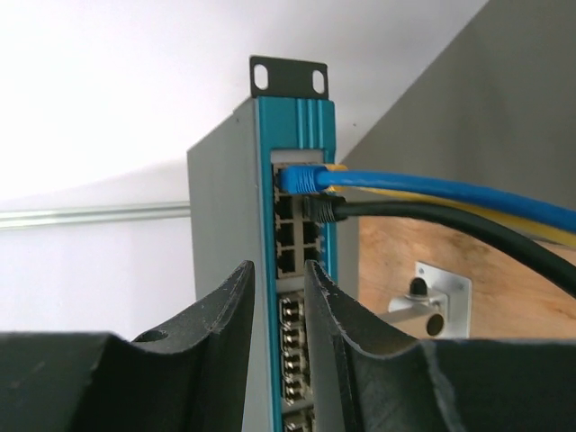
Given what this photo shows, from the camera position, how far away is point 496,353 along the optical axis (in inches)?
1.31

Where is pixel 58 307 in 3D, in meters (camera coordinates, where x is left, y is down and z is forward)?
(0.460, 0.178, 0.701)

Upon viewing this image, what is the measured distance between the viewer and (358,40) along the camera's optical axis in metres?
0.414

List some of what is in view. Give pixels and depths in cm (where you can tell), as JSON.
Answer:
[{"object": "blue plug", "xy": [301, 179], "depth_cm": 15.7}, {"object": "yellow cable", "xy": [539, 232]}, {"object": "white bracket", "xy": [432, 292], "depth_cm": 45.9}, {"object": "black plug", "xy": [324, 210], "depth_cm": 16.0}]

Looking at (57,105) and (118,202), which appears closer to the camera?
(57,105)

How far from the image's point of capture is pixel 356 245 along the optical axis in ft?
2.257

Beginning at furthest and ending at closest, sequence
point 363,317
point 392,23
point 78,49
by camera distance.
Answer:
point 392,23
point 78,49
point 363,317

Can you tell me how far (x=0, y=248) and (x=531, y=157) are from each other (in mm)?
893

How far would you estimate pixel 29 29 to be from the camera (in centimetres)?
32.6

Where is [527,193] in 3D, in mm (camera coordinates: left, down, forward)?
(-245, -25, 356)

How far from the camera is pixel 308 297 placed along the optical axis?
0.125 metres

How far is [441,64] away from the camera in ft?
1.503

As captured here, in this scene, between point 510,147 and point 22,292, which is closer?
point 510,147

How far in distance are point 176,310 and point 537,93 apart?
724 millimetres

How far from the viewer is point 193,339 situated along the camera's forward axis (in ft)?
0.230

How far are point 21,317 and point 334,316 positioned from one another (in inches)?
31.88

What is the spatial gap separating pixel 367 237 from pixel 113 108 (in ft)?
1.467

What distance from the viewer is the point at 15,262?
2.281 ft
